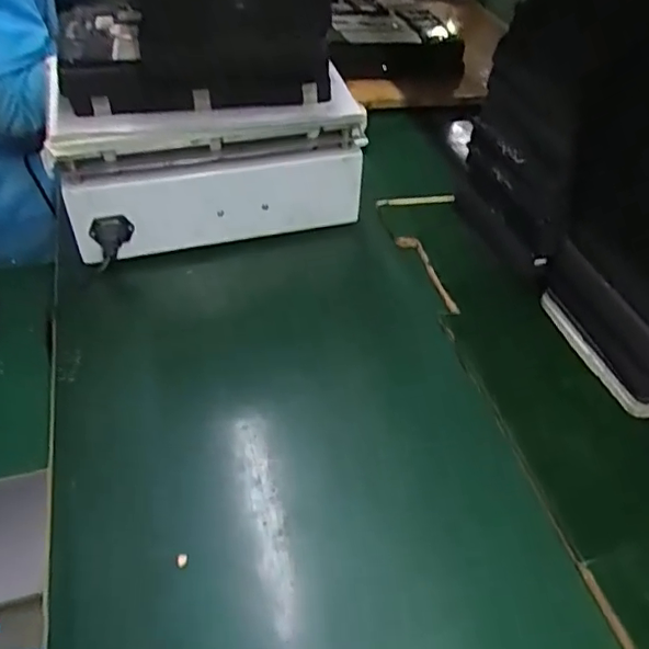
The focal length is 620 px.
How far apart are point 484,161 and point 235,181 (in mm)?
267

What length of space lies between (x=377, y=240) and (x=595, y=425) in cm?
30.5

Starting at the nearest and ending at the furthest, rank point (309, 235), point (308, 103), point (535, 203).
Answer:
point (535, 203)
point (308, 103)
point (309, 235)

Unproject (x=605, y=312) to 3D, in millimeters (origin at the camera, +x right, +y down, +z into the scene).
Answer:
(256, -10, 562)

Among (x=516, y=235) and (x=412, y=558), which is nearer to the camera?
(x=516, y=235)

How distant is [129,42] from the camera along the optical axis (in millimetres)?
616

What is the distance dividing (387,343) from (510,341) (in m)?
0.169

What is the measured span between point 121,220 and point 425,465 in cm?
46.8

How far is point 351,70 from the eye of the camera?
1014 mm

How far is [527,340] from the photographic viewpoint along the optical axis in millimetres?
633

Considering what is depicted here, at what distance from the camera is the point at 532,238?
2.004 ft

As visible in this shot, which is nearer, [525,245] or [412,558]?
[525,245]

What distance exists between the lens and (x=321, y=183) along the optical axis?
2.209 feet

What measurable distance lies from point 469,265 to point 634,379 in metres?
0.217

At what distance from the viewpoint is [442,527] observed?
0.781 m

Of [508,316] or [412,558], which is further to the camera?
[412,558]

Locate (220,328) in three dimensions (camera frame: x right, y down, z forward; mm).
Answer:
(-126, 5, 748)

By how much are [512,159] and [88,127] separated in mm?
409

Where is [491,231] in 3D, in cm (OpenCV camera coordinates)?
(18.2, -10.1, 67.3)

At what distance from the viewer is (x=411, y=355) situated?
759 millimetres

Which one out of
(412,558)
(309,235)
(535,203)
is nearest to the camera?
(535,203)

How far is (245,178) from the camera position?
2.111 ft

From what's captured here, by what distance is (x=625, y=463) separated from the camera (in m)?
0.520
